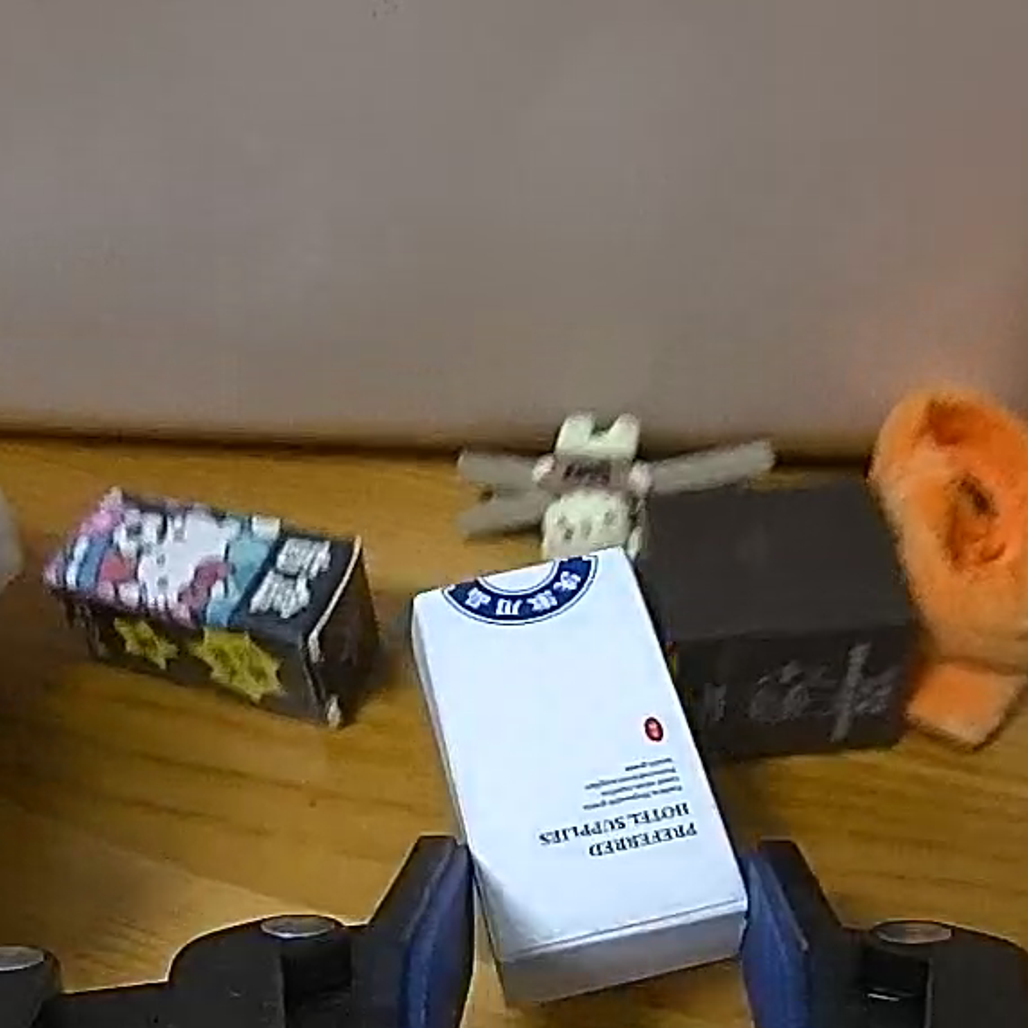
Turning the picture 90 degrees clockwise into portrait, which half would hold the black box at pixel x=791, y=628, the top or bottom?
Answer:
bottom
Would nudging the camera rightward bring the orange cloth at pixel x=971, y=547 closer to the middle of the view?
Answer:
yes
After a left-right mirror of this image, would the orange cloth at pixel x=971, y=547 sit in the right or left half?
Answer:
left
